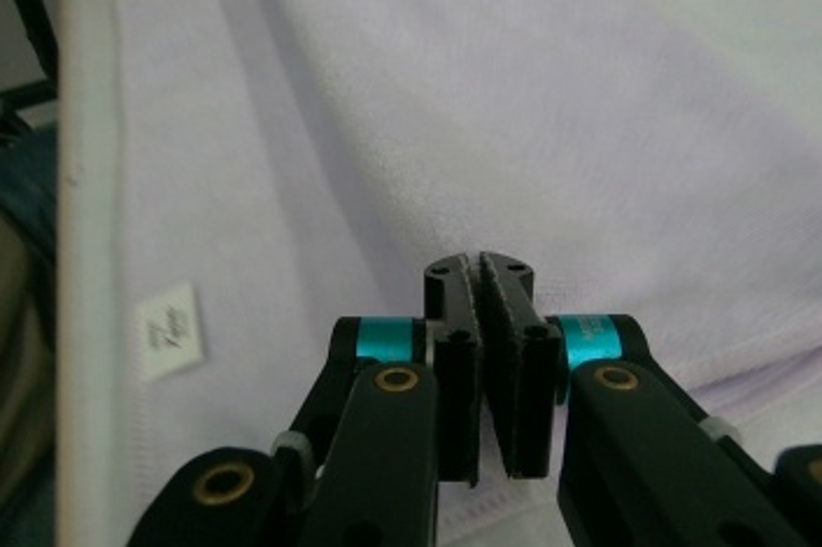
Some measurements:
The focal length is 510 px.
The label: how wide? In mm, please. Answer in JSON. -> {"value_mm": 20}
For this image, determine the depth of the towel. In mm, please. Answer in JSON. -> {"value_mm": 185}
